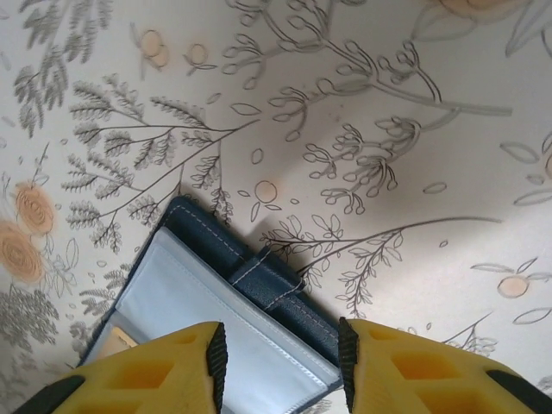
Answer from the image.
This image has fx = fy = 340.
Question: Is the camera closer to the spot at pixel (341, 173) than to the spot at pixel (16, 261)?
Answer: Yes.

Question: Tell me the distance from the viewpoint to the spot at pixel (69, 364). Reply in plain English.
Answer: 22.5 cm or so.

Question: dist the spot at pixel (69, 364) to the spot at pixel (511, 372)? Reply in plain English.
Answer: That's roughly 25.8 cm.

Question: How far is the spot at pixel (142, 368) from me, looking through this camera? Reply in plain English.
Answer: The camera is 7.0 cm from the spot at pixel (142, 368).

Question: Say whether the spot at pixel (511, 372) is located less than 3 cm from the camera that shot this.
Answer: No.

